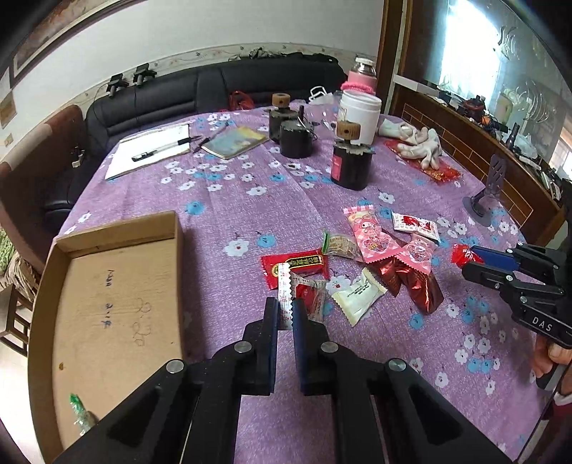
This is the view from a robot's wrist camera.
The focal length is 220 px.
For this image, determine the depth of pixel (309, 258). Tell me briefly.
20.8 cm.
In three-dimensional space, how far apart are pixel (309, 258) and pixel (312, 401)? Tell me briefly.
approx 12.9 cm
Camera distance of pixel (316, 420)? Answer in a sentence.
I'd estimate 13.2 cm.
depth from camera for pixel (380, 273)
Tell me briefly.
Estimated at 20.5 cm.
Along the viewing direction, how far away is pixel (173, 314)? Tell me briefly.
Roughly 18.0 cm.
